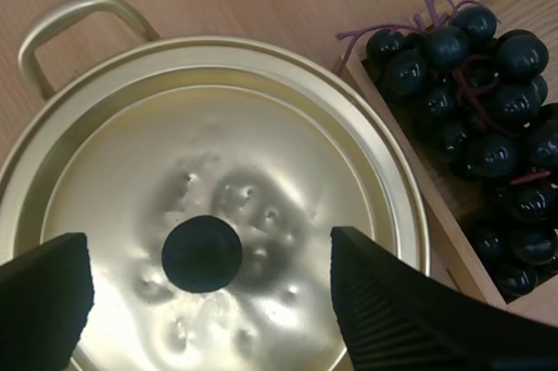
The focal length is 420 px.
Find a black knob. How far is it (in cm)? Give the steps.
Location: (201, 254)
Edges: (202, 216), (202, 293)
Size in pixels = 293 - 216 = 77 px
Physical size ≈ 2.5 cm
Depth = focal length · physical size / size in pixels = 420 · 2.5 / 77 = 13.6 cm
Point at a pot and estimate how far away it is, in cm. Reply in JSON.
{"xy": [68, 18], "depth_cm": 15.9}
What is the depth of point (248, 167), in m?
0.167
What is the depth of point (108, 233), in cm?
16.5
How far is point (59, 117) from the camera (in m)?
0.168
